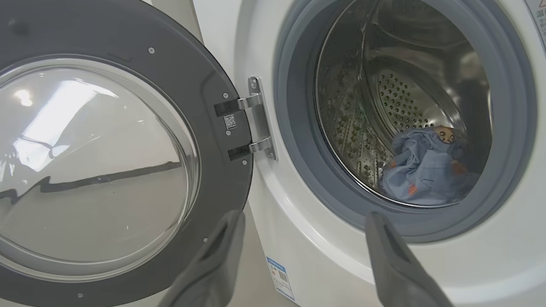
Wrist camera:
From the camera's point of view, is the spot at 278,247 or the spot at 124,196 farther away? The spot at 278,247
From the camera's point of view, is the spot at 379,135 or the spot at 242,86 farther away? The spot at 379,135
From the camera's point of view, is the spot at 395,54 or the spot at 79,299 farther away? The spot at 395,54
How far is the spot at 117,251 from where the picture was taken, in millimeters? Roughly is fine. 471 millimeters
